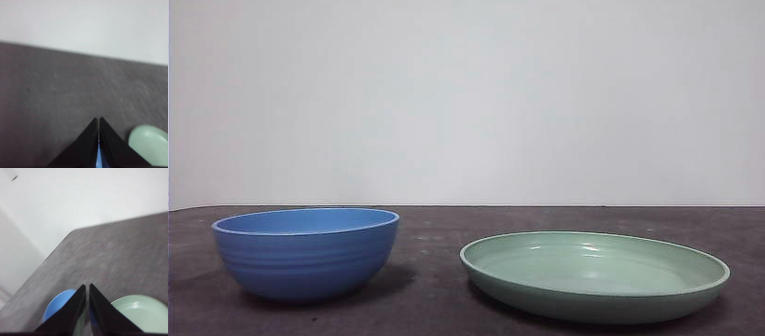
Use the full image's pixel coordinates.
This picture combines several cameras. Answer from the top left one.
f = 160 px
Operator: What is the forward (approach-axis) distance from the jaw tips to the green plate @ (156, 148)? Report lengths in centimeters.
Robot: Still 29.1 centimeters.
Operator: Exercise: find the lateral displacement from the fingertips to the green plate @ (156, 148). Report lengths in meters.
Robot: 0.177 meters right, more or less.
